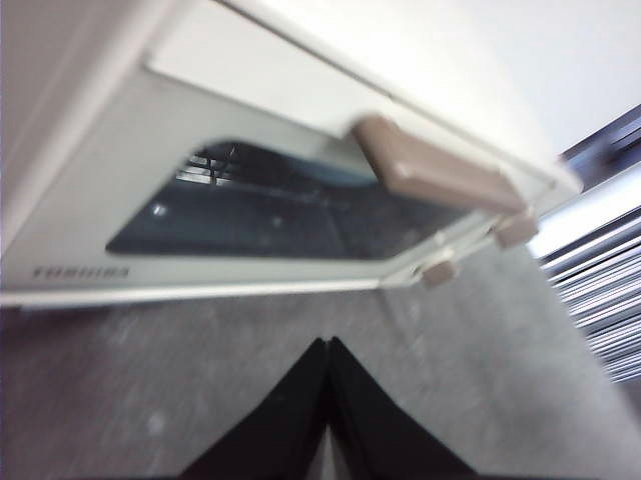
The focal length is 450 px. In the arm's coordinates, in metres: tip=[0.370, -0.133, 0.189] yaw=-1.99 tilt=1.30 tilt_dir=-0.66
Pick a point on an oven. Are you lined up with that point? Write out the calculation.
Oven: at (249, 99)
Where the gripper would land if lowered vertically: below the image
Gap right in the image ≈ -0.049 m
Gap up in the image ≈ 0.054 m
Image right, in the arm's axes = (cos(yaw), sin(yaw)) = (cos(-1.99), sin(-1.99)) = (-0.407, -0.913)
Image up, in the arm's axes = (-sin(yaw), cos(yaw)) = (0.913, -0.407)
Move = gap right × image right + gap up × image up = -0.049 × (-0.407, -0.913) + 0.054 × (0.913, -0.407) = (0.069, 0.023) m
Target = tip + move = (0.370, -0.133) + (0.069, 0.023) = (0.439, -0.110) m
Length of the move = √(0.069² + 0.023²) = 0.073 m
Lined up (within 0.02 m)? 0.073 ≥ 0.02, so no
